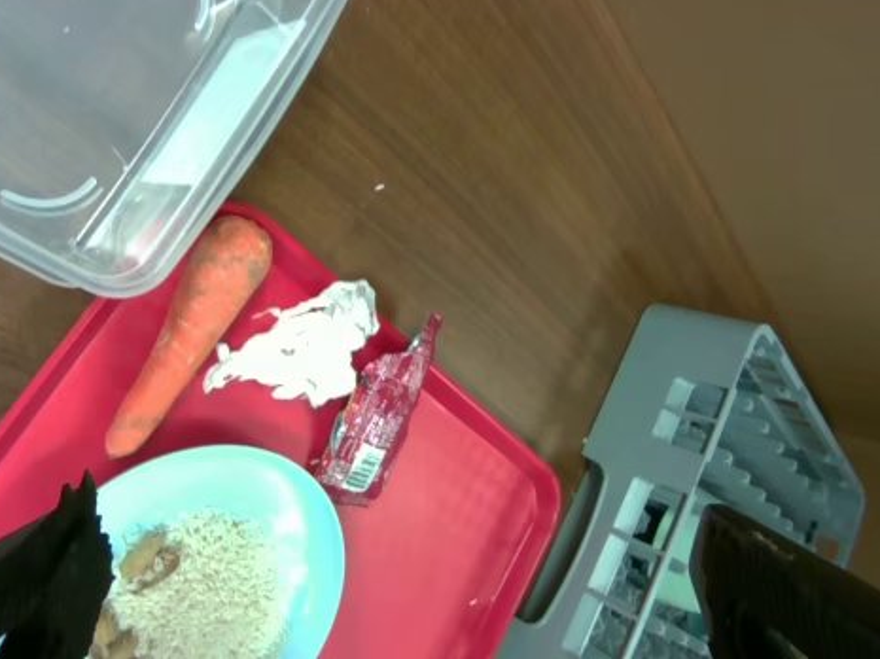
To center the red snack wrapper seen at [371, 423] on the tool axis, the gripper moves 1.7 cm to the left and 15.0 cm down.
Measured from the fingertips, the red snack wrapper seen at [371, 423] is 28.2 cm away.
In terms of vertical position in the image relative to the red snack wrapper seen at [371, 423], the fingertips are further down.
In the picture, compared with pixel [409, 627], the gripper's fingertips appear higher.
